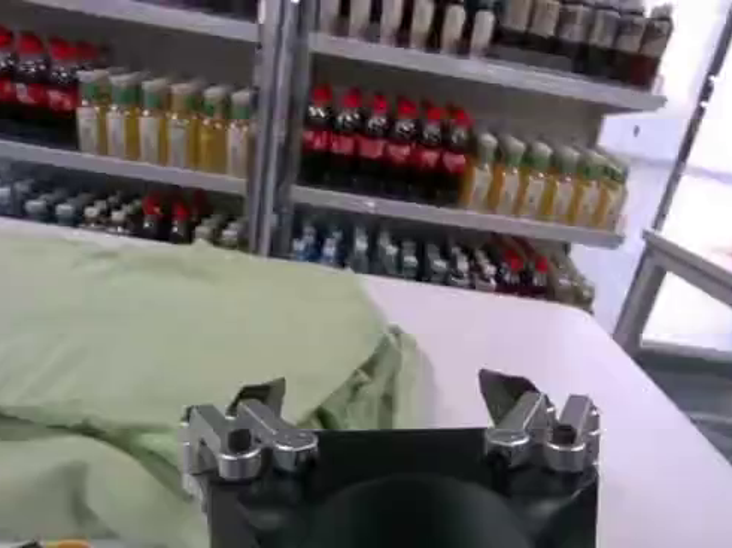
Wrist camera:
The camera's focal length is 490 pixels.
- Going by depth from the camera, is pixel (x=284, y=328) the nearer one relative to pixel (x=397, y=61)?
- Yes.
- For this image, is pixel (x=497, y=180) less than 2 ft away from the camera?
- No.
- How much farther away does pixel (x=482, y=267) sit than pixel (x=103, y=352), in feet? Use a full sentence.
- Behind pixel (x=103, y=352), at a greater camera distance, sits pixel (x=482, y=267), by 3.2 ft.
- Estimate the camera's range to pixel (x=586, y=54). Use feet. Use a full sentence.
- Pixel (x=586, y=54) sits 3.9 ft from the camera.
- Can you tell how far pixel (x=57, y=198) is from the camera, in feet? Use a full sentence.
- Pixel (x=57, y=198) is at a depth of 4.3 ft.
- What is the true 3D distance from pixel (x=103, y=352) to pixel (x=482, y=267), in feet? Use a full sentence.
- From pixel (x=103, y=352) to pixel (x=482, y=267) it is 3.6 ft.
